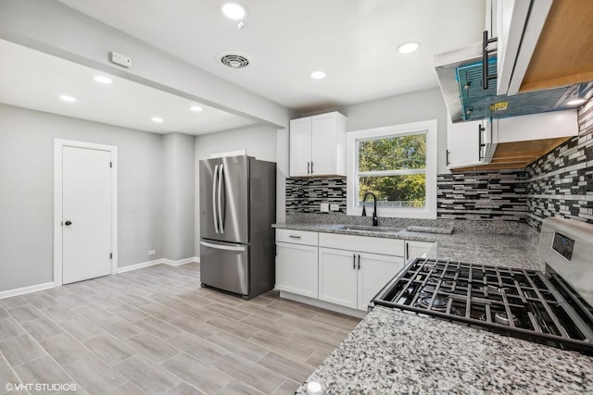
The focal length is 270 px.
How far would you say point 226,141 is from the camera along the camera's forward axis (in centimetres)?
498

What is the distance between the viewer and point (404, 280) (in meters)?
1.09

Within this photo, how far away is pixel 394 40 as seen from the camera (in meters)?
2.08

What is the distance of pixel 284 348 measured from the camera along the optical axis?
2.29 meters

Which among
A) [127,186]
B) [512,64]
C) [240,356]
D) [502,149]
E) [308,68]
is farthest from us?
[127,186]

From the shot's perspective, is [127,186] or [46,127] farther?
[127,186]

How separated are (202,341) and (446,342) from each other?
229cm

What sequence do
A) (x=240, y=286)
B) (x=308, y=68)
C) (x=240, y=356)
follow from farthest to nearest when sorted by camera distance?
(x=240, y=286)
(x=308, y=68)
(x=240, y=356)

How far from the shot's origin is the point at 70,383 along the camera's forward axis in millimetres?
1866

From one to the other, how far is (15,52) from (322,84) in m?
2.67

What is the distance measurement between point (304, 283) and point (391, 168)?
173cm

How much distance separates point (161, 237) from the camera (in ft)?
17.2

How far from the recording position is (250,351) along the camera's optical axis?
88.7 inches

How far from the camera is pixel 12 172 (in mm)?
3508

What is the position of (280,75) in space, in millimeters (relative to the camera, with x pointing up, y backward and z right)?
(1202, -2697, -159)

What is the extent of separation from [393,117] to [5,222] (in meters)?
4.97

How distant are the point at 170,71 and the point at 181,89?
0.15m

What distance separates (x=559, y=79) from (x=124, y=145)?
5387 millimetres

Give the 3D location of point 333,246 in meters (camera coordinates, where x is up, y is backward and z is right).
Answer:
(-0.53, -2.95, 0.39)

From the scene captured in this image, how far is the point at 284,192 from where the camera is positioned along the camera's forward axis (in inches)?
148

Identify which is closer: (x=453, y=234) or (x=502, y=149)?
(x=502, y=149)

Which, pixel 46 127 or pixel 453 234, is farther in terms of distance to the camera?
pixel 46 127

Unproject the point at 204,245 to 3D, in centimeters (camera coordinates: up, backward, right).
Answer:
(-66, -377, -127)
